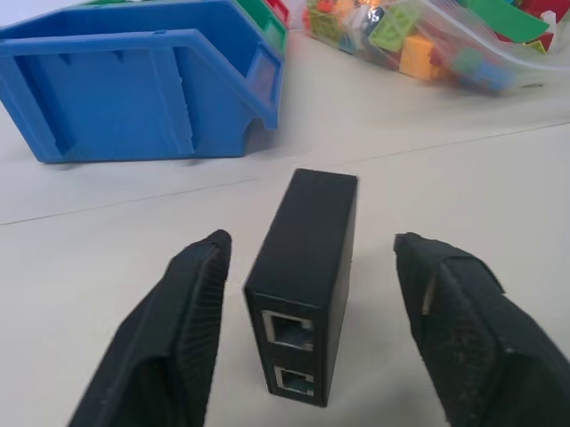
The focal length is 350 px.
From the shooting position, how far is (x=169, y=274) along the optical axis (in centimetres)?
7.9

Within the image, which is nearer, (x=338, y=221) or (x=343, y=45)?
(x=338, y=221)

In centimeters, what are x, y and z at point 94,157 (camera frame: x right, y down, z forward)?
(-12.9, -3.9, 23.8)

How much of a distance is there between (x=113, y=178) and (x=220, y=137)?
0.074 m

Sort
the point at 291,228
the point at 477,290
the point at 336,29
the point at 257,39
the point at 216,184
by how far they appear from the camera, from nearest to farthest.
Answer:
the point at 477,290, the point at 291,228, the point at 216,184, the point at 257,39, the point at 336,29

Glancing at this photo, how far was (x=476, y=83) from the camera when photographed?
29.7cm

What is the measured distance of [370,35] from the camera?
344mm

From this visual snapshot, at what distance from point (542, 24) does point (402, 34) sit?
0.104 m

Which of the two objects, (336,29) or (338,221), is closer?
(338,221)

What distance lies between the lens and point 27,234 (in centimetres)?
18.7

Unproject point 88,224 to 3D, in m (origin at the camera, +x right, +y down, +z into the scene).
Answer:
(-0.107, 0.005, 0.190)

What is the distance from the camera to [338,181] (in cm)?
11.1

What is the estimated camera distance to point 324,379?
0.307 ft

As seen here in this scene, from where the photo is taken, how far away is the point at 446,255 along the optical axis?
0.252ft

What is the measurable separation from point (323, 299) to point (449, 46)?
284 millimetres

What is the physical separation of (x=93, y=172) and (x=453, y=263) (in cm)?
23.0

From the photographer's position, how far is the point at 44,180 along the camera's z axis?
22.8cm

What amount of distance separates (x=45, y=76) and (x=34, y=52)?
16 mm

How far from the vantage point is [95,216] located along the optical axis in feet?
0.641

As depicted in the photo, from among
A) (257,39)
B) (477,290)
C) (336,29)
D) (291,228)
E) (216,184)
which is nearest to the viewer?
(477,290)

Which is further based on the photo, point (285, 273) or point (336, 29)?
point (336, 29)

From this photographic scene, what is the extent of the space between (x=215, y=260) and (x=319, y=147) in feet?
0.536

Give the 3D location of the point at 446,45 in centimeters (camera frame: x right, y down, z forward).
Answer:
(13.1, -13.8, 28.1)
